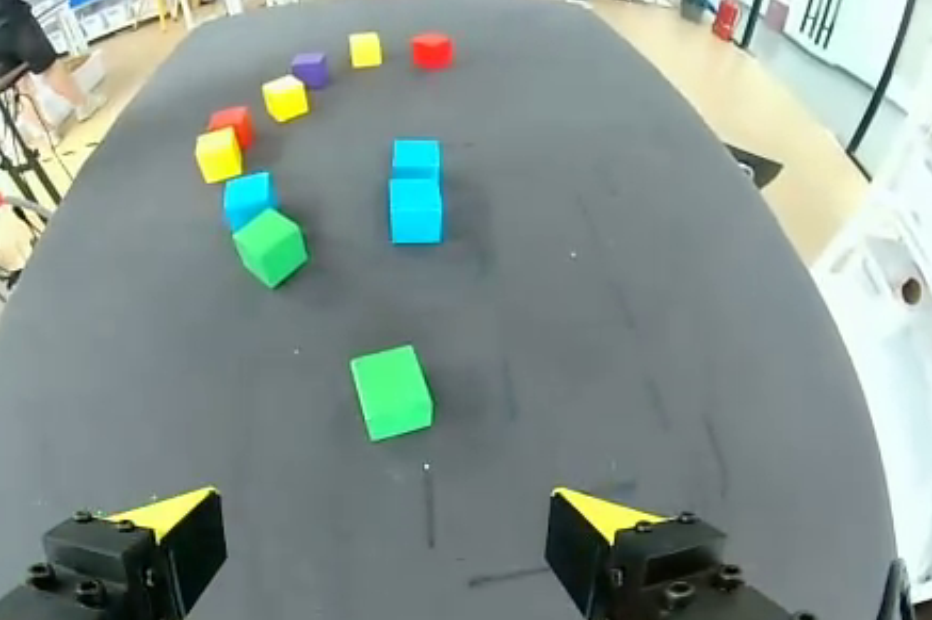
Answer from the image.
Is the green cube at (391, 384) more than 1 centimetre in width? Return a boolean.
true
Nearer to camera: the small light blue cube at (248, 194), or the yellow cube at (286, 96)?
the small light blue cube
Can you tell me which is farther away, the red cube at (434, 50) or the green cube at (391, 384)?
the red cube
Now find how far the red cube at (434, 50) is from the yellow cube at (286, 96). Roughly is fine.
about 16 centimetres
